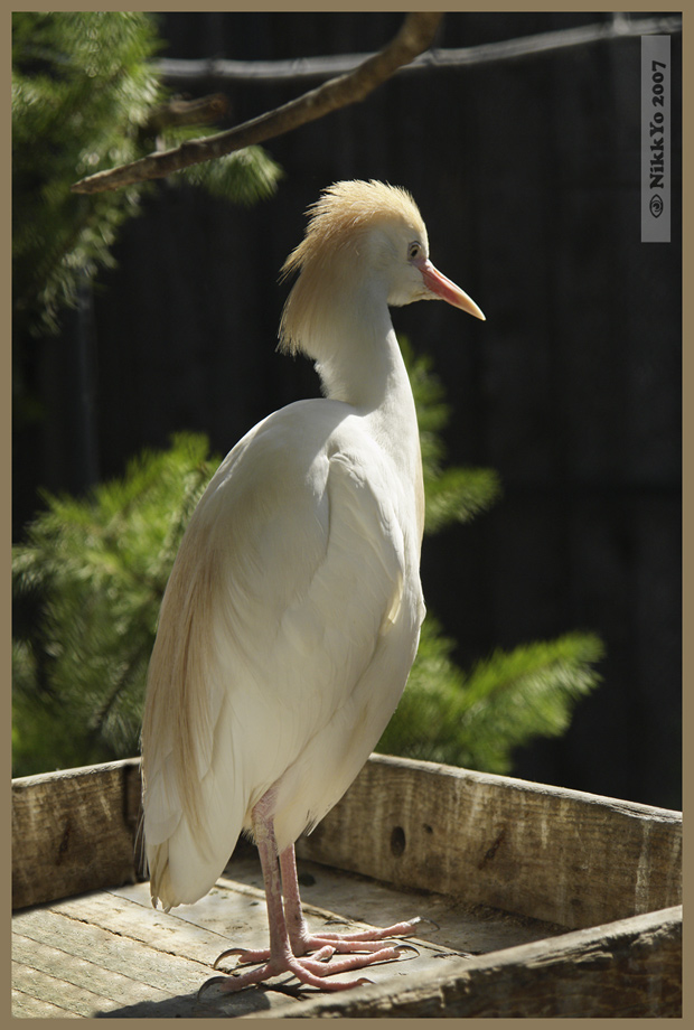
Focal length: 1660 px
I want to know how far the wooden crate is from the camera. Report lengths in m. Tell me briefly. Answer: Looking through the camera, the wooden crate is about 0.982m away.
